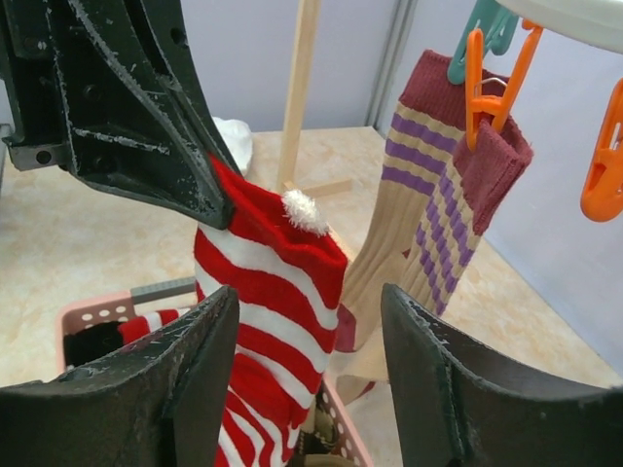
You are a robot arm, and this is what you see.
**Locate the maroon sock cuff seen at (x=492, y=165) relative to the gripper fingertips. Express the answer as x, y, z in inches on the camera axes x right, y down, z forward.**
(3.3, -2.1, 1.8)

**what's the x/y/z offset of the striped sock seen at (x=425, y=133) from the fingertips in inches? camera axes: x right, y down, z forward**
(3.2, -3.8, 6.3)

